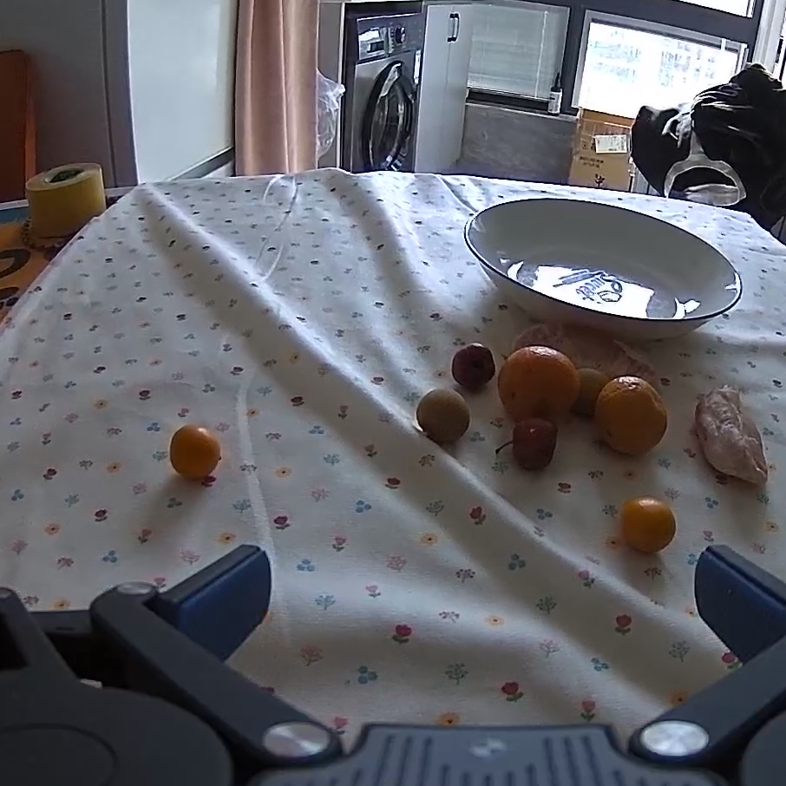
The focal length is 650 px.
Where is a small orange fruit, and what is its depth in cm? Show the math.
Location: (538, 384)
Edge pixels: (498, 383), (579, 383)
Apparent size = 579 − 498 = 81 px
Actual size ≈ 4.2 cm
Depth = focal length × actual size ÷ apparent size = 650 × 4.2 ÷ 81 = 33.7 cm
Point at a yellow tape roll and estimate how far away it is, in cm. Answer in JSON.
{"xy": [66, 196], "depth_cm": 48.8}
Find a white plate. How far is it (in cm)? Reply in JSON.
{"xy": [630, 274], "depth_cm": 50.9}
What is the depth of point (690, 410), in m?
0.378
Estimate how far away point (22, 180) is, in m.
0.833
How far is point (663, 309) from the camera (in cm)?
47.1
